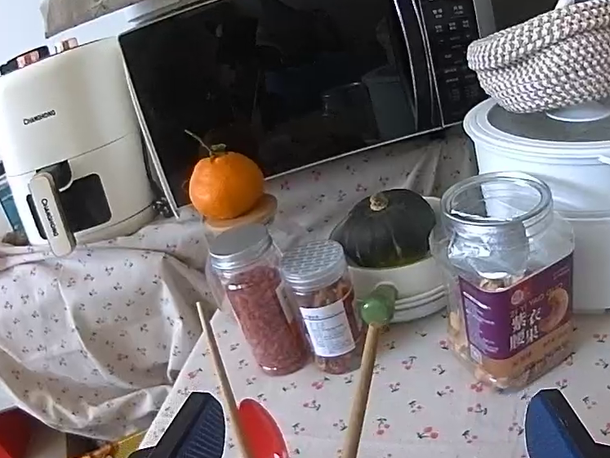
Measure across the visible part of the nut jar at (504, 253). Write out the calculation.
Actual span ≈ 17.9 cm
Opposite edges: (490, 173), (528, 383)
Apparent span = √((528 − 490)² + (383 − 173)²) = 213 px
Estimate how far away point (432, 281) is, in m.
0.482
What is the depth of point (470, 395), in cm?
42.2
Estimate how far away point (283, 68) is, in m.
0.568
